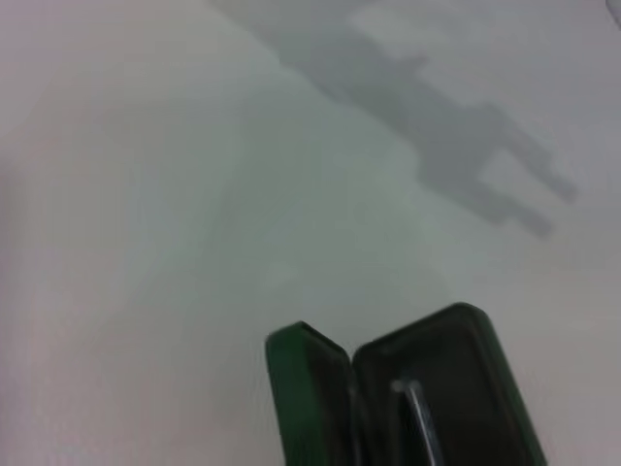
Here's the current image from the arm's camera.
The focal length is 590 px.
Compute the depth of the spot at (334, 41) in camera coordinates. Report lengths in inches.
16.4 in
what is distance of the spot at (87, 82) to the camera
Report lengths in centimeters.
33.2 cm
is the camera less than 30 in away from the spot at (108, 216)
yes
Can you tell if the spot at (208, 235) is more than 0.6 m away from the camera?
no
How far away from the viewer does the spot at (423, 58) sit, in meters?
0.434 m
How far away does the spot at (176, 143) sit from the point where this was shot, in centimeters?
32.7 cm
